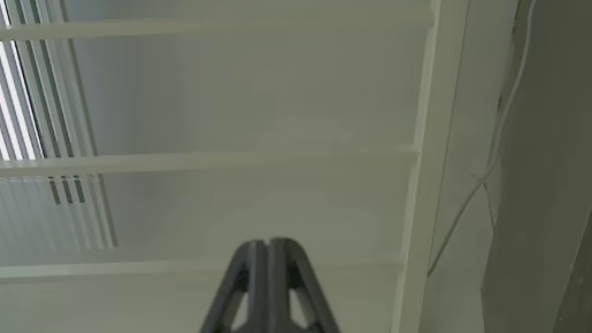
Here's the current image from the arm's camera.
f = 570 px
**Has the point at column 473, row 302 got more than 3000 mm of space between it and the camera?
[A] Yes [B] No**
[B]

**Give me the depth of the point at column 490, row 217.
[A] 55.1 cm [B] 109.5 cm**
[B]

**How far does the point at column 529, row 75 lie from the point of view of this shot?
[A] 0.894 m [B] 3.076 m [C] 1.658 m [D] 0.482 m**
[A]

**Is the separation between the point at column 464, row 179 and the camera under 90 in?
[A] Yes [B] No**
[A]

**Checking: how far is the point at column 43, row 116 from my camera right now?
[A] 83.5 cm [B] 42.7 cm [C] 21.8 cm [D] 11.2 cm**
[A]

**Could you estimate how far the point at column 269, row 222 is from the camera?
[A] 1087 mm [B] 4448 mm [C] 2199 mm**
[A]

